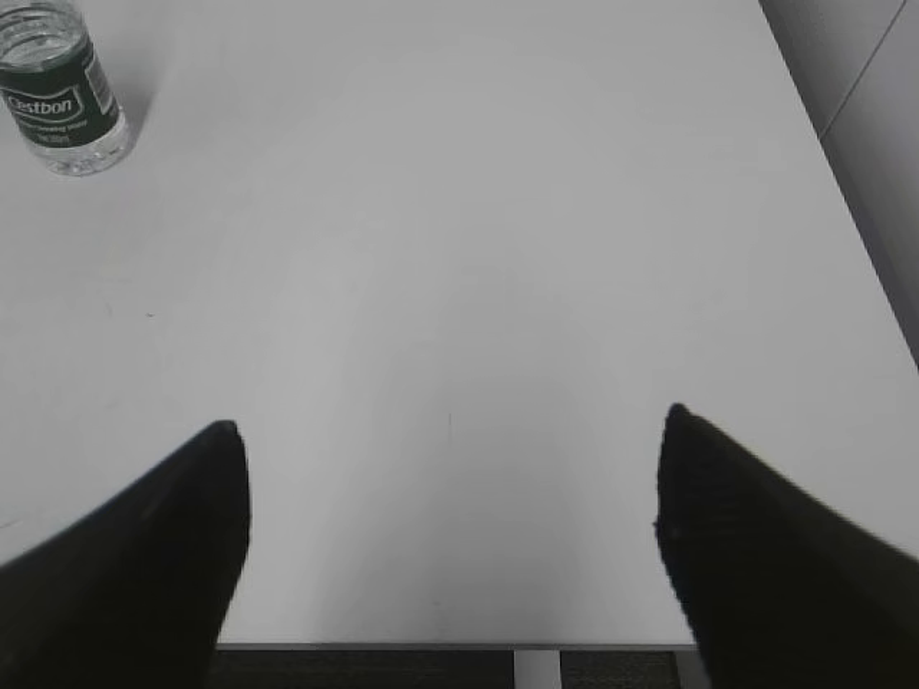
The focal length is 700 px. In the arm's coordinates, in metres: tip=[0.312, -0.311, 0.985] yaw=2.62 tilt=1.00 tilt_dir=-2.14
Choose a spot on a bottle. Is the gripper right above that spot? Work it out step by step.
Bottle: pixel (55, 92)
Spot straight below the gripper: (410, 651)
Error right in the picture ~ -0.201 m
Error up in the picture ~ 0.272 m
Picture right, in the arm's axes = (cos(yaw), sin(yaw)) = (cos(2.62), sin(2.62)) = (-0.867, 0.498)
Picture up, in the arm's axes = (-sin(yaw), cos(yaw)) = (-0.498, -0.867)
Move = error right * picture right + error up * picture up = -0.201 * (-0.867, 0.498) + 0.272 * (-0.498, -0.867) = (0.039, -0.336) m
Target = tip + move = (0.312, -0.311) + (0.039, -0.336) = (0.351, -0.647) m
Length of the move = sqrt(0.039**2 + (-0.336)**2) = 0.338 m
Lined up (within 0.02 m)? 0.338 >= 0.02, so no
